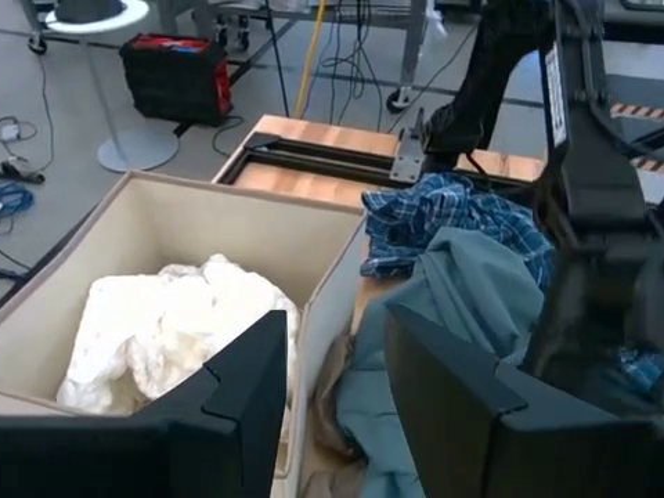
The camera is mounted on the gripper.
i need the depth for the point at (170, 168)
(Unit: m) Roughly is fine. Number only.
2.0
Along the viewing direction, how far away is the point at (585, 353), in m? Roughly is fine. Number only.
0.3
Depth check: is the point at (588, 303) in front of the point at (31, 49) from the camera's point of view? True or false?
true
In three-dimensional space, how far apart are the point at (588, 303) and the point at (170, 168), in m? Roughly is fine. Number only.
2.0
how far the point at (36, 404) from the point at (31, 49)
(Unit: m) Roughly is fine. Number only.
3.5
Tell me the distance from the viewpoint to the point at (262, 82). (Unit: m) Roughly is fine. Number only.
2.7
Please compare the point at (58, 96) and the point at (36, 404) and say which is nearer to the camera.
point at (36, 404)
